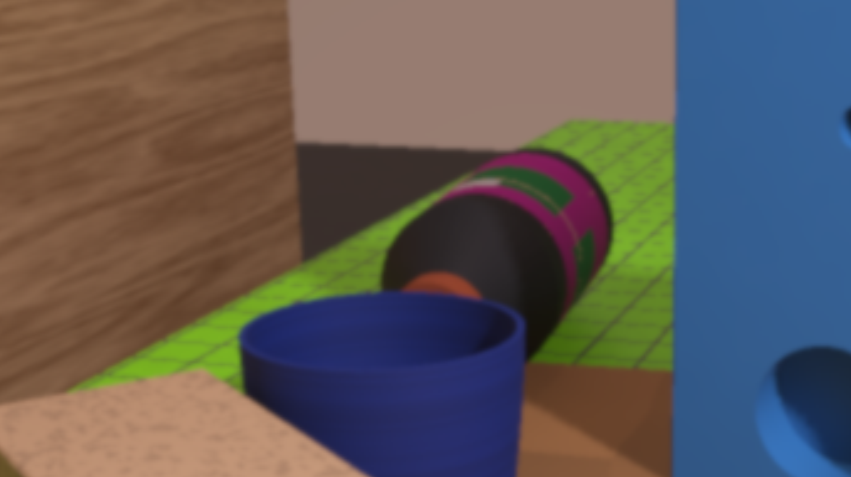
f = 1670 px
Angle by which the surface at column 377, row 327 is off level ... 88°
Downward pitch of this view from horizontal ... 13°
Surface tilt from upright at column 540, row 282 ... 11°
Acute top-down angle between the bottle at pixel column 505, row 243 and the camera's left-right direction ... 74°
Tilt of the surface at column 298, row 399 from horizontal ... 88°
